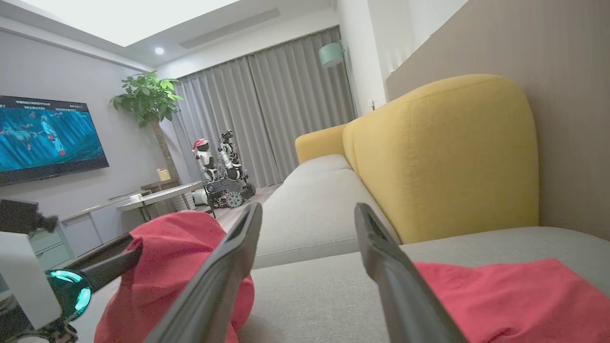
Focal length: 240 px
The nearer to the camera, of the spot at [292, 307] and the held garment @ [176, 257], is the held garment @ [176, 257].
Seen from the camera, of the spot at [295, 276] and the spot at [43, 247] the further one is the spot at [43, 247].
The spot at [193, 26] appears at a camera distance of 2907 mm.
The estimated depth of the spot at [87, 141] from the camera is 2396 mm.
